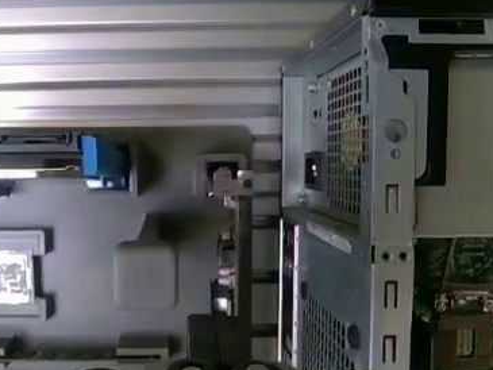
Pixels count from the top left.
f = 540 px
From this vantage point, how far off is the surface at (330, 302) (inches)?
10.6 inches
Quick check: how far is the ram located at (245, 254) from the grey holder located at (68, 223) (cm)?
13.3 centimetres
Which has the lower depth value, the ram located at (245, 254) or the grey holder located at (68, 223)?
the ram
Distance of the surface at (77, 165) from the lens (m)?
0.218 metres
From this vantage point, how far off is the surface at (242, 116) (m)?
0.379 metres
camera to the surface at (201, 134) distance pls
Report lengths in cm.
37.1 centimetres
